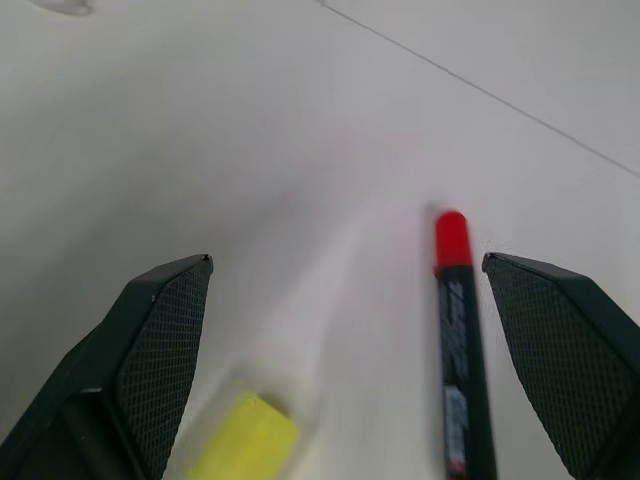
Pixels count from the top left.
Q: Work out how far the surface at (480, 99) is from the camera's viewpoint.
(A) 17 inches
(B) 11 inches
A: (B) 11 inches
Q: ok so the surface at (273, 402) and the surface at (378, 235), which one is further away from the camera in this shot
(A) the surface at (273, 402)
(B) the surface at (378, 235)
A: (B) the surface at (378, 235)
Q: The surface at (392, 331) is how far from the camera?
(A) 7 inches
(B) 21 inches
(C) 12 inches
(D) 4 inches
A: (A) 7 inches
